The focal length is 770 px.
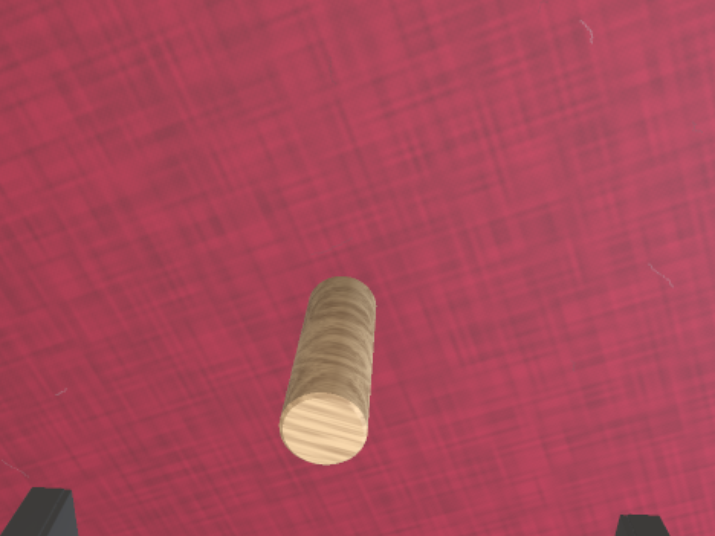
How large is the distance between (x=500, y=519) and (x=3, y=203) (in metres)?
0.208

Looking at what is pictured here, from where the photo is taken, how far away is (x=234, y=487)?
11.47 inches

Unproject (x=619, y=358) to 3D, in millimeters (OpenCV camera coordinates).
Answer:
(88, 30, 258)

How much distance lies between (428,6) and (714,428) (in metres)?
0.174

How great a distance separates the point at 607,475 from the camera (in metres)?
0.279

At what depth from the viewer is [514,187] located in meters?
0.235

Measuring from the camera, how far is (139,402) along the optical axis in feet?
0.908

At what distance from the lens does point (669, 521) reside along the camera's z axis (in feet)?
0.941

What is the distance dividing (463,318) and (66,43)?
14.8 centimetres

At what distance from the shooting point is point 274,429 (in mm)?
279

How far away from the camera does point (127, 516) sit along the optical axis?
300mm

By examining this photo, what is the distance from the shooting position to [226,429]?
280 mm

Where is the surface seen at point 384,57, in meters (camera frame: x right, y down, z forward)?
(0.008, -0.060, 0.221)
